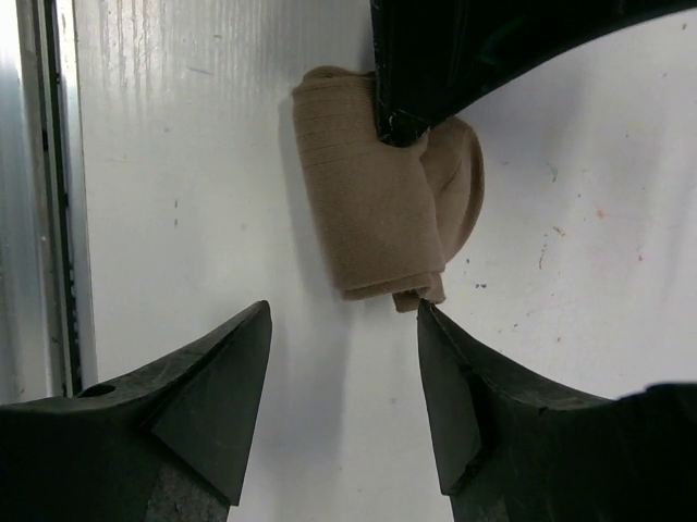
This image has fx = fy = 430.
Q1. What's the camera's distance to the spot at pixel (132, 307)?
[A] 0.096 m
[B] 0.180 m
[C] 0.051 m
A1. B

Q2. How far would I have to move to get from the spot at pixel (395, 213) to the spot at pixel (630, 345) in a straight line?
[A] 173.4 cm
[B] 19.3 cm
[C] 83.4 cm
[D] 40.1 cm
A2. B

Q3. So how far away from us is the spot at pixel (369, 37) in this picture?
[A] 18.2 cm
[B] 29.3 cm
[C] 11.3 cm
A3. A

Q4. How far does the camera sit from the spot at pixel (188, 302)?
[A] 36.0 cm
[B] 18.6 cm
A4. B

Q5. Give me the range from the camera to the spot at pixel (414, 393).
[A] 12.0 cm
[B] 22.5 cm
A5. B

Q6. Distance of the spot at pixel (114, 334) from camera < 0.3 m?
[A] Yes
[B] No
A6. A

